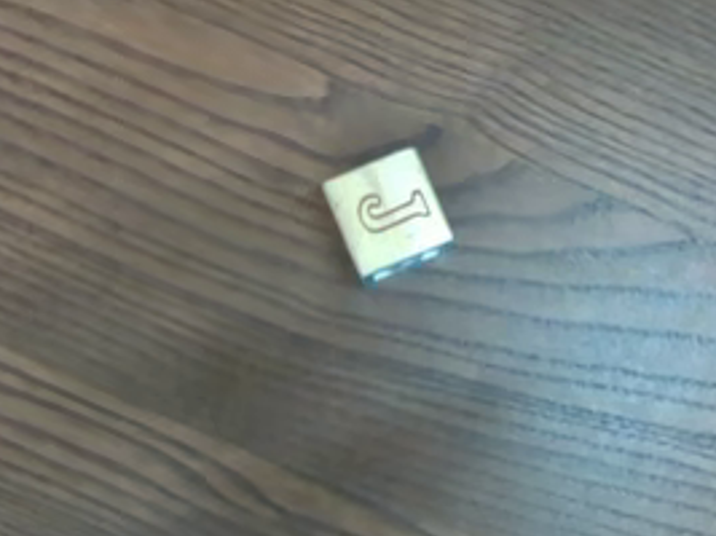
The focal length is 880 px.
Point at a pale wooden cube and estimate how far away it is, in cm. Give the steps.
Position in the image: (384, 202)
Endpoints: (367, 164), (411, 267)
Span in the image = sqrt((411 - 367)**2 + (267 - 164)**2) = 112 px
Physical span ~ 3.3 cm
Depth = focal length * physical span / span in the image = 880 * 3.3 / 112 = 25.9 cm
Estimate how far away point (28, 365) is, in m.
0.277
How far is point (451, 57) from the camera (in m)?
0.289
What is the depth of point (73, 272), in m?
0.279
